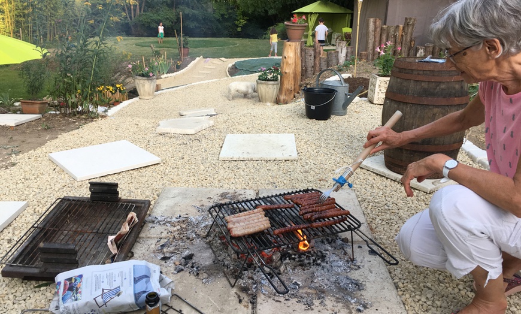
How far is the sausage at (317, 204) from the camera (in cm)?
254.4
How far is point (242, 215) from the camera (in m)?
2.432
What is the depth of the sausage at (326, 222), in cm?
233.4
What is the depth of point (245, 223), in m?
2.318
